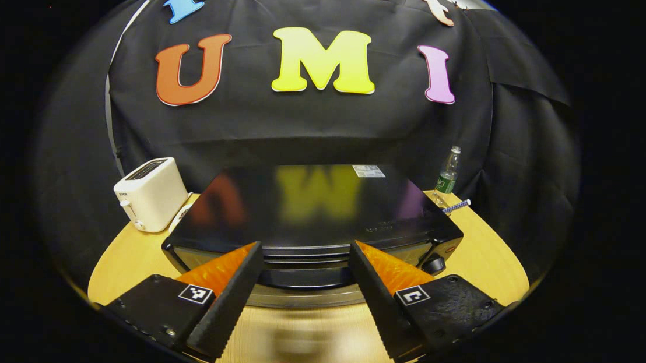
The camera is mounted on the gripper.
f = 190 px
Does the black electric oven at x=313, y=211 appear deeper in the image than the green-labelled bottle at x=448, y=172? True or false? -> False.
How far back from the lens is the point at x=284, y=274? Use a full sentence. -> The scene depth at the point at x=284, y=274 is 5.3 inches.
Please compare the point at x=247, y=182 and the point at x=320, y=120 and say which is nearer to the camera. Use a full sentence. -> Checking the point at x=247, y=182 against the point at x=320, y=120, the one with less depth is the point at x=247, y=182.
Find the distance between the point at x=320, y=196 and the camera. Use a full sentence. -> The point at x=320, y=196 sits 8.1 inches from the camera.
